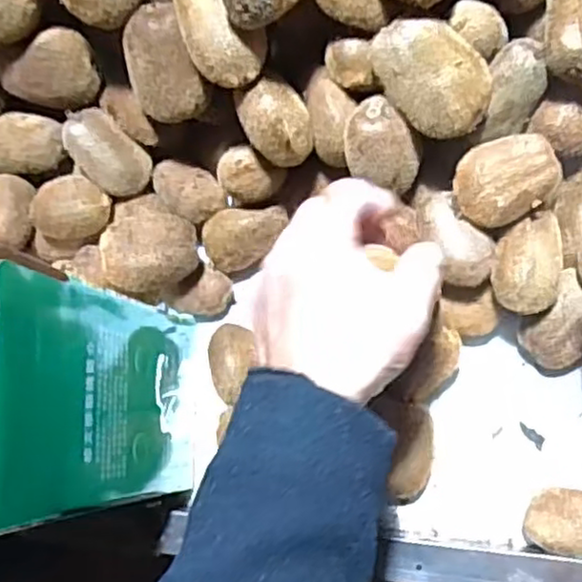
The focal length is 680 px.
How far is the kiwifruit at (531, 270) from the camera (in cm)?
44.1
